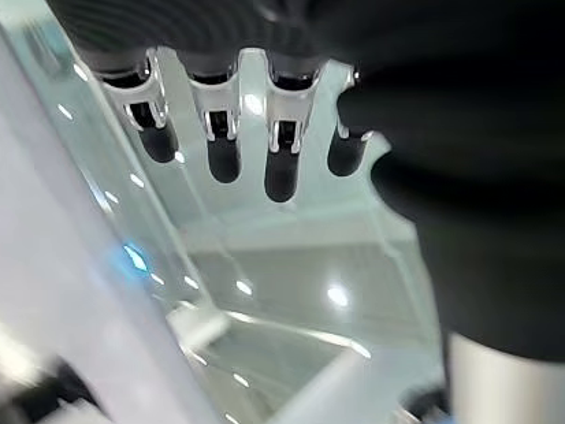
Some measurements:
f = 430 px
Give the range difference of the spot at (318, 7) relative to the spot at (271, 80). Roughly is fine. -78 mm
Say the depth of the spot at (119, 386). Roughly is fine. 496 mm
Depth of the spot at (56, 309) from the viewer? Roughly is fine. 465 mm
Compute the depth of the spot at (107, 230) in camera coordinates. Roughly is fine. 505 mm
